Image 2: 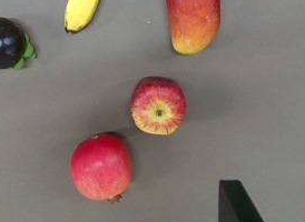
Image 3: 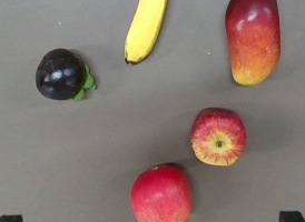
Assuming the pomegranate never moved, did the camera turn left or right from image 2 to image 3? left
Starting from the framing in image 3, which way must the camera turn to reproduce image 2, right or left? right
